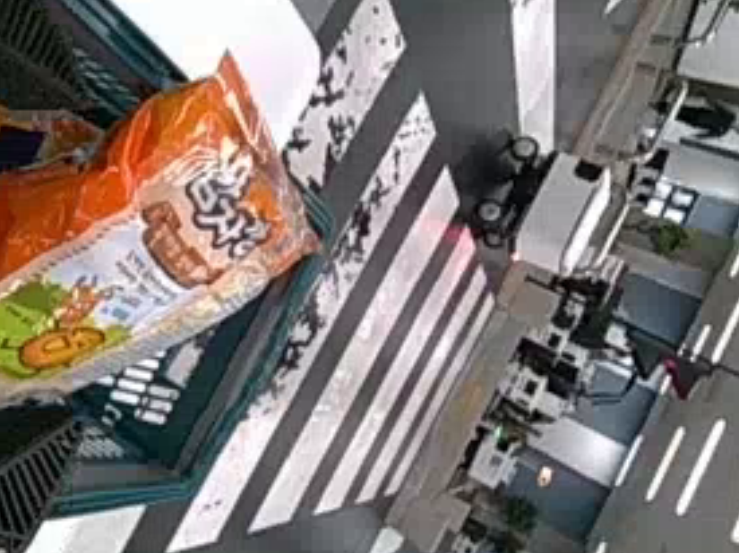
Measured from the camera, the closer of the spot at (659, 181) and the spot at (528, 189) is the spot at (528, 189).
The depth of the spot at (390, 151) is 2.61 m.
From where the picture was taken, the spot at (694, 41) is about 6.81 m away.
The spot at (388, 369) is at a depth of 3.97 m.
